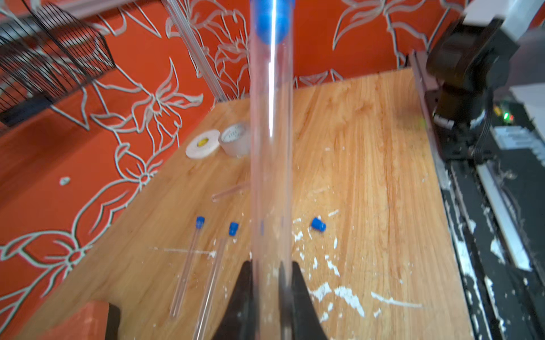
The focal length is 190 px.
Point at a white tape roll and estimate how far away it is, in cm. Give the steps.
Position in the image: (235, 136)
Endpoints: (234, 124), (235, 156)
Apparent size = sqrt((235 - 234)^2 + (156 - 124)^2) = 32 px
Real size ≈ 9.0 cm
Distance = focal length * real size / apparent size = 190 * 9.0 / 32 = 53.4 cm
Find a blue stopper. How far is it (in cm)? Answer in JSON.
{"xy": [316, 224], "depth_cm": 29.8}
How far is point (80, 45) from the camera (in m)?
0.459
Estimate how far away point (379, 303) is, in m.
0.220
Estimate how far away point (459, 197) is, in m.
0.266
